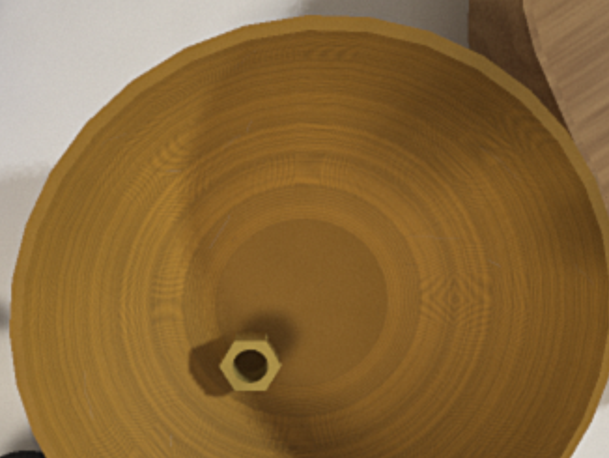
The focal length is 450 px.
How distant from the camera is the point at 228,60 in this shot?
0.365ft

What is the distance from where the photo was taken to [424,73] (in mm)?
122

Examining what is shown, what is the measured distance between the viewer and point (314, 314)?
16.7 centimetres

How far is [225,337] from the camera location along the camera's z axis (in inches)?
6.42

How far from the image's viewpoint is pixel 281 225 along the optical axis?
16.2 cm

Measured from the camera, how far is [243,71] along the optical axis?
0.119m

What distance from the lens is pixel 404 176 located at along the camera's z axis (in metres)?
0.154

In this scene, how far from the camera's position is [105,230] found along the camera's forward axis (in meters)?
0.128

